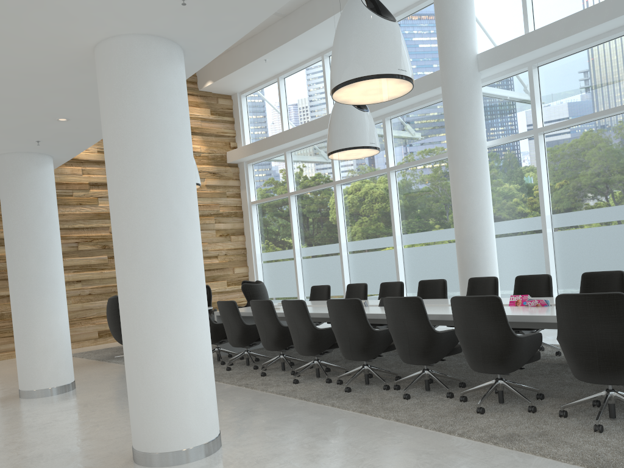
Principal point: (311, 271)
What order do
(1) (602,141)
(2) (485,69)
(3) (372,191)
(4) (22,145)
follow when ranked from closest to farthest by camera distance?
(4) (22,145) → (1) (602,141) → (2) (485,69) → (3) (372,191)

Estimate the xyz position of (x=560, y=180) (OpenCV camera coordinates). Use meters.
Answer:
(3.97, -1.46, 8.64)

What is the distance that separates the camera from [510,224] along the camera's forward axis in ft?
30.7

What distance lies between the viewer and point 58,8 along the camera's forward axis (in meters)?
3.41

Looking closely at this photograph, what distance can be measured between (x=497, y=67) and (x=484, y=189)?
6.54 feet

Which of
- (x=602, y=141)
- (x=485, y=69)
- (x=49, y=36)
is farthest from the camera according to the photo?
(x=485, y=69)

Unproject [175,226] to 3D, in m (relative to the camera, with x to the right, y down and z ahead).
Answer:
(-0.99, -0.33, 3.93)

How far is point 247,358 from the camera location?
24.9 ft

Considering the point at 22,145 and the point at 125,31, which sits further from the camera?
the point at 22,145

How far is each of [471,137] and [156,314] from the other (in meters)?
6.76

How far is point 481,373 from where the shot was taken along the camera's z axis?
5808 millimetres

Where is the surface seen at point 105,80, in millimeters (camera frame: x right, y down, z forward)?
(-1492, -1384, 3908)

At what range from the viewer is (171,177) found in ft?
12.9

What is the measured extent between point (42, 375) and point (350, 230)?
730cm

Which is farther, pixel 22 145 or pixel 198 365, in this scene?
pixel 22 145

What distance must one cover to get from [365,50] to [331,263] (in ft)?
25.6

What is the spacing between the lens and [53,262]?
22.9 feet

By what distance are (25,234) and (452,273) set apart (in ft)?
23.8

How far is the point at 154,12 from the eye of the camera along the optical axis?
11.7 ft

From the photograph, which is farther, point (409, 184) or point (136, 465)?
point (409, 184)

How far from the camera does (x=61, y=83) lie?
4.64 meters

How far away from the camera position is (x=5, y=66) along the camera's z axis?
165 inches

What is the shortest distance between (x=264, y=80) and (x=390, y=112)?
430cm
